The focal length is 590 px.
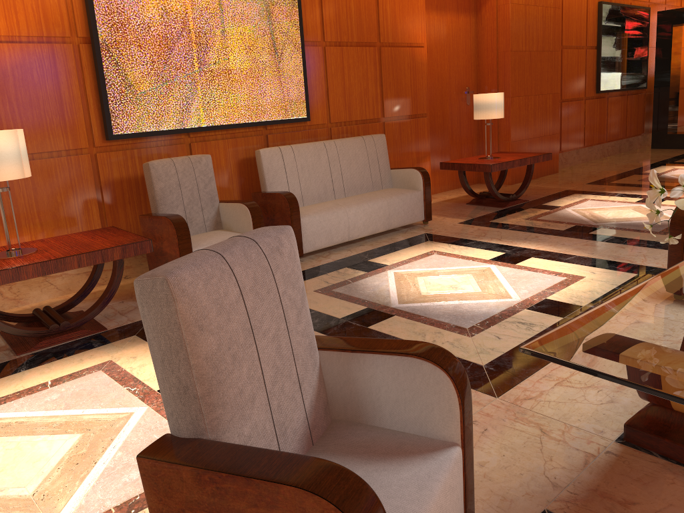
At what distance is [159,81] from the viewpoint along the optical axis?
4729 millimetres

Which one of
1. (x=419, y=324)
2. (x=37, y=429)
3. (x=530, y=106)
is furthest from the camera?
(x=530, y=106)

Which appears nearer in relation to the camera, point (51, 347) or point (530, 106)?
point (51, 347)

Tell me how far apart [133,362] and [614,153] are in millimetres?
9944

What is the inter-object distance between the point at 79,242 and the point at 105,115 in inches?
46.4

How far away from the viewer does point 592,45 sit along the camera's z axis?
964 cm

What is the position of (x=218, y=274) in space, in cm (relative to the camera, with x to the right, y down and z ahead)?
(-30, 10, 141)

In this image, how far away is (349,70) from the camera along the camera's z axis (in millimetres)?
6144

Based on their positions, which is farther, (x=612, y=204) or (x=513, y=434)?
(x=612, y=204)

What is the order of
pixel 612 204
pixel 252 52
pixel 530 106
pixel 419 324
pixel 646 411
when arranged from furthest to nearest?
pixel 530 106, pixel 612 204, pixel 252 52, pixel 419 324, pixel 646 411

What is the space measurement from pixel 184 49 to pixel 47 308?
2.31 metres

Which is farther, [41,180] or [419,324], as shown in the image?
[41,180]

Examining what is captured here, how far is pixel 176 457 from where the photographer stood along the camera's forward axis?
128 centimetres

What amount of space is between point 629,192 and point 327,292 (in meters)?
4.71

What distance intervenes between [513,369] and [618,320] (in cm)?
84

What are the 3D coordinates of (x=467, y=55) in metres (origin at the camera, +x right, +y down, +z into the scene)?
(1.70, -2.42, 8.05)

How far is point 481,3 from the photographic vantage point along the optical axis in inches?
314

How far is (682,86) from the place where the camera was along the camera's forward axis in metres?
12.6

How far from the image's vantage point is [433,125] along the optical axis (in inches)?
305

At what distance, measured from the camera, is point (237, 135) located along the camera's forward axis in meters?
5.36

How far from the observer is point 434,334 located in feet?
10.8

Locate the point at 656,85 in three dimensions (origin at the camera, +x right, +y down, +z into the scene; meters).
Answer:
(5.87, -2.76, 11.06)

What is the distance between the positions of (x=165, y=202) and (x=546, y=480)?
333cm
